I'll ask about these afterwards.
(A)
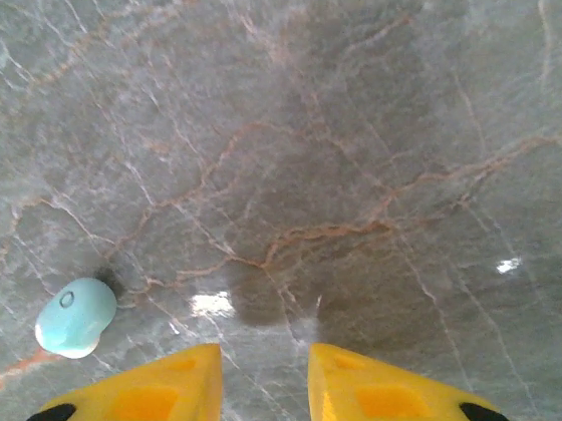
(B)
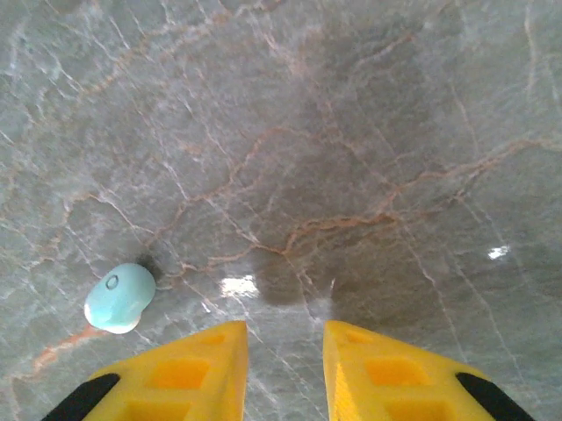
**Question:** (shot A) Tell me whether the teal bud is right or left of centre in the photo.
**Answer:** left

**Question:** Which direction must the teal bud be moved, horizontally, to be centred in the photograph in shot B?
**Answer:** right

